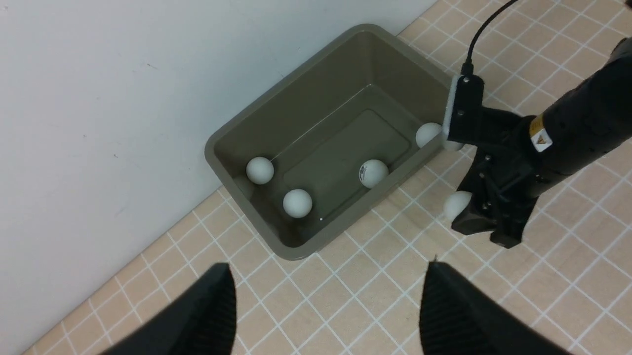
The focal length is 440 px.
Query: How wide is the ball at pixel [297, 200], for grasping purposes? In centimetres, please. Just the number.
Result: 3.9
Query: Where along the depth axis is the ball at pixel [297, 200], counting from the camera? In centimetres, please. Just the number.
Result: 58.9
